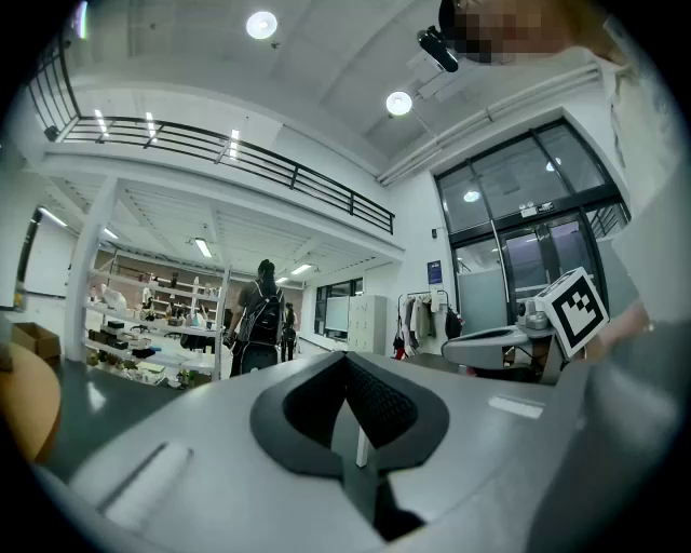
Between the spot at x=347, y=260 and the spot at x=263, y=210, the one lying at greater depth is the spot at x=347, y=260.
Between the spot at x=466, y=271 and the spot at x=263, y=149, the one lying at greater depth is the spot at x=466, y=271.
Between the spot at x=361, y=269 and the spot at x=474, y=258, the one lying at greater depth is the spot at x=361, y=269.
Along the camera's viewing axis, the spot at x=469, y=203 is 9.9 ft out.
